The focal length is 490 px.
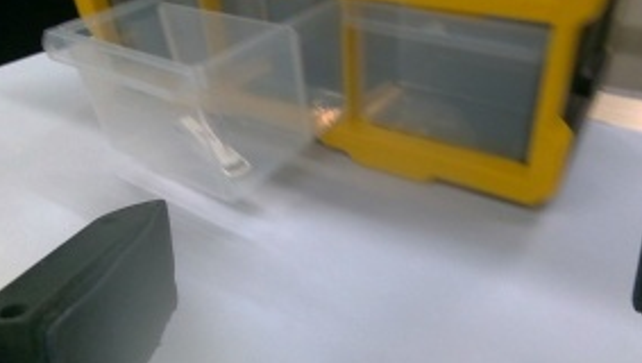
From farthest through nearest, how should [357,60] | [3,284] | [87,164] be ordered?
[87,164]
[357,60]
[3,284]

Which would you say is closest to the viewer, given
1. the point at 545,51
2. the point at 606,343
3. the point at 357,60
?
the point at 606,343

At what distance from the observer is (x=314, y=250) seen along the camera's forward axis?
0.869ft

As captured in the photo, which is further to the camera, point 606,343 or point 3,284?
point 3,284

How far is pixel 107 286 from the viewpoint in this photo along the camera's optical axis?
7.2cm

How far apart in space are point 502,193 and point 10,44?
97.0 cm

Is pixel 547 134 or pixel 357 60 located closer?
pixel 547 134

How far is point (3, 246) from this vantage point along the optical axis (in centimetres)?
28.6

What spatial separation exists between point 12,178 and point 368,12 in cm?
26.1

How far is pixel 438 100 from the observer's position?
0.29 m

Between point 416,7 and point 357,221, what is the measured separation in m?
0.12

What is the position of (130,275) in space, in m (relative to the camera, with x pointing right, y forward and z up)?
(-0.029, 0.077, -0.014)

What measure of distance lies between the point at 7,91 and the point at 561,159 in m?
0.47

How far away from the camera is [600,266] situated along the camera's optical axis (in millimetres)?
238

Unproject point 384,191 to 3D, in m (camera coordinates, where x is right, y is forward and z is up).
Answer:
(0.040, 0.303, -0.006)

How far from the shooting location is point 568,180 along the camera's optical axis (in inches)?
11.77

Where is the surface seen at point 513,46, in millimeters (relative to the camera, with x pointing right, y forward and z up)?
(96, 237, 67)

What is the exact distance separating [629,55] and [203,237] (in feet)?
5.59

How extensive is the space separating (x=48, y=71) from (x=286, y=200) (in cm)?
34.1

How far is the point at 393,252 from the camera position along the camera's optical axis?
259 mm

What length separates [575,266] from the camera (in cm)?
24.0

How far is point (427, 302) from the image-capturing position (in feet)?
0.75

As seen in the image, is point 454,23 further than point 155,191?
No
